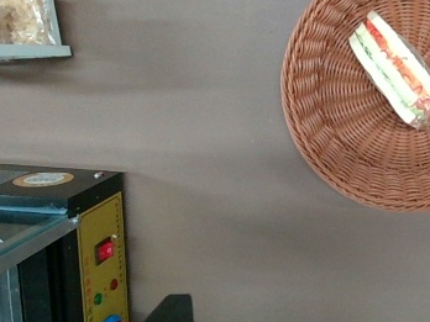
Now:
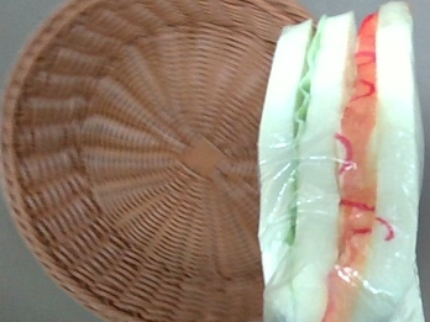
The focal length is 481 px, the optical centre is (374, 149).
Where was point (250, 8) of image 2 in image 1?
out of view
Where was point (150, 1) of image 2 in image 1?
out of view
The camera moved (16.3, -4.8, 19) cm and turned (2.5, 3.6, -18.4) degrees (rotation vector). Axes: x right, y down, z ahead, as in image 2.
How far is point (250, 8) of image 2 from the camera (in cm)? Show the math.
In image 1: out of view, so can't triangulate
Depth by eye ≈ 34.7 cm
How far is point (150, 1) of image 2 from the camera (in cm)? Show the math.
In image 1: out of view, so can't triangulate
Depth by eye ≈ 35.4 cm
